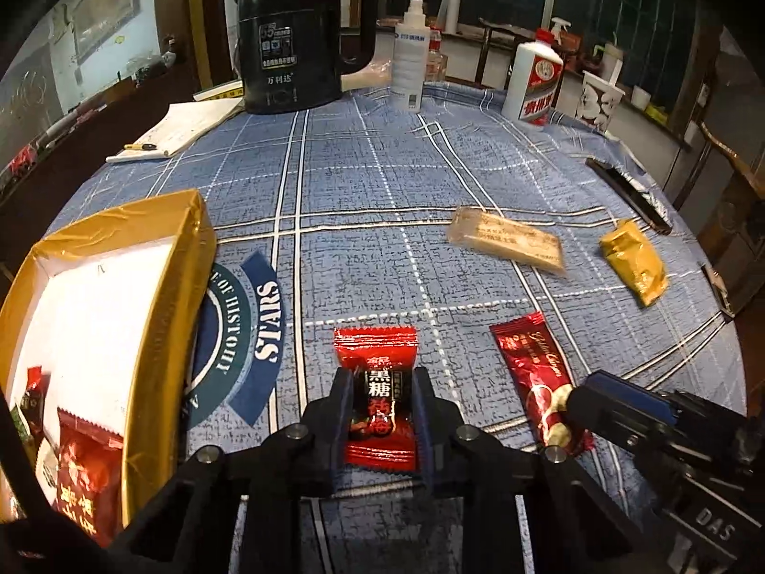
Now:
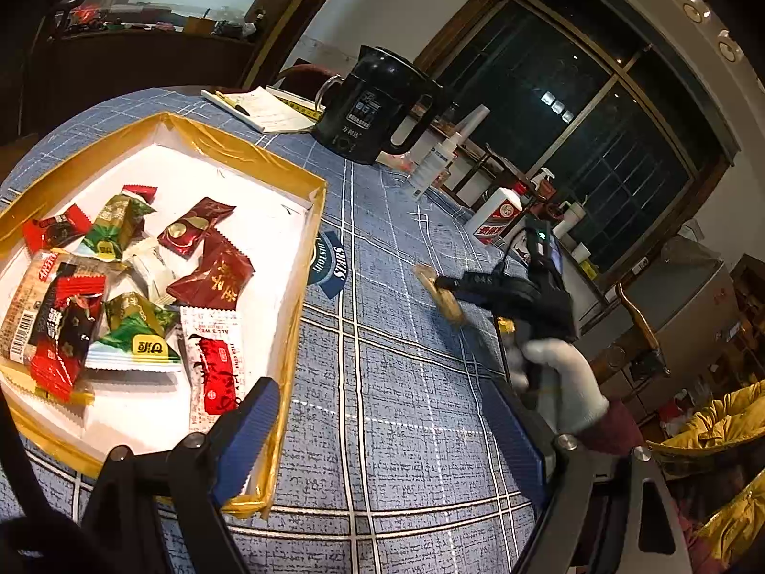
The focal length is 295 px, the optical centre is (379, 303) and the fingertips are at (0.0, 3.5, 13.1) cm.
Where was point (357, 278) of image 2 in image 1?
[307, 336]
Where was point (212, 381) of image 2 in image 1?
out of view
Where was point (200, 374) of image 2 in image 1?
out of view
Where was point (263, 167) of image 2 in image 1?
[130, 227]
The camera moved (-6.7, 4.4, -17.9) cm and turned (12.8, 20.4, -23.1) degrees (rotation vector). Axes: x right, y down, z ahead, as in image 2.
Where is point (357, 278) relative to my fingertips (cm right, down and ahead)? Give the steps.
In image 1: (307, 336)
Lens distortion: small
Without the rotation = (307, 336) rotated by (-12.8, -20.4, 23.1) degrees = (151, 354)
Parallax in x = 151 − 357 = -206 px
Pixels from centre = 151 − 379 = -228 px
Depth = (focal length × move right − pixels from centre × move ahead) ÷ parallax = (295 × (-6.7) − (-228) × (-17.9)) ÷ (-206) = (-1976.5 − 4081.2) ÷ (-206) = -6057.7 ÷ (-206) = 29.4 cm
Right of the camera = (x − centre x) × depth ÷ focal length = (357 − 379) × 29.4 ÷ 295 = -2.2 cm
Down from the camera = (y − centre y) × depth ÷ focal length = (278 − 303) × 29.4 ÷ 295 = -2.5 cm
From the fingertips = (right, down, depth) − fingertips = (-2.2, -2.5, 29.4) − (0.0, 3.5, 13.1) = (-2.2, -6.0, 16.3) cm
Is that point where the fingertips would close? no
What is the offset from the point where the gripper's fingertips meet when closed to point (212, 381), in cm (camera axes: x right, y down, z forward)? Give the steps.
In image 1: out of view, so can't triangulate
Estimated depth ≈ 12.8 cm
Right of the camera ≈ -8.5 cm
Down from the camera ≈ 4.0 cm
From the fingertips = (right, down, depth) − fingertips = (-8.5, 4.0, 12.8) − (0.0, 3.5, 13.1) = (-8.5, 0.5, -0.3) cm
Is that point where the fingertips would close? no
